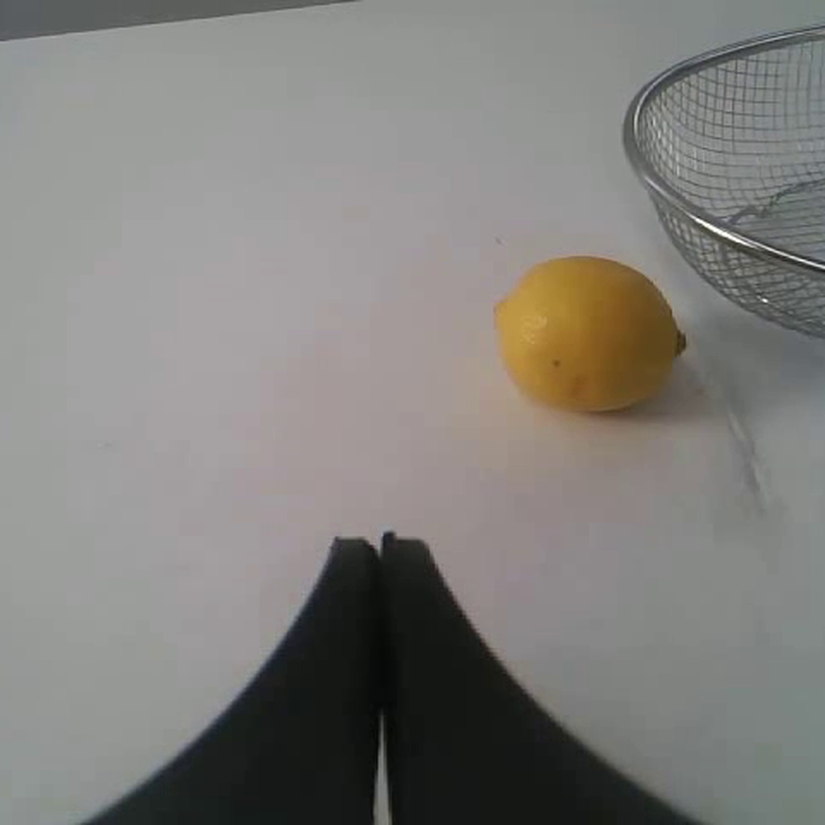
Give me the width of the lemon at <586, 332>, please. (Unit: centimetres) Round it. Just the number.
6
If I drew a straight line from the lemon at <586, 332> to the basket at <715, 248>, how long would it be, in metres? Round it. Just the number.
0.07
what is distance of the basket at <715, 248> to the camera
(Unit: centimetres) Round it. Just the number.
30
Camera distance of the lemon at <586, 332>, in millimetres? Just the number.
279
